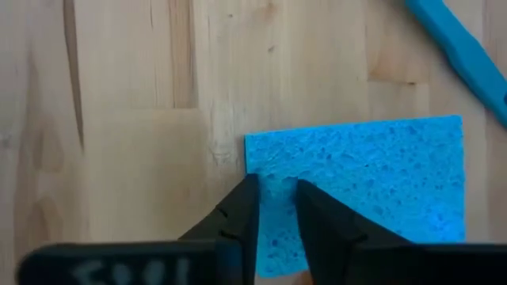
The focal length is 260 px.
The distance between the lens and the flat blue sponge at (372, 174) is 11.4 centimeters.
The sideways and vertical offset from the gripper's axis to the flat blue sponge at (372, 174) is 4.2 centimeters right and 0.4 centimeters up.
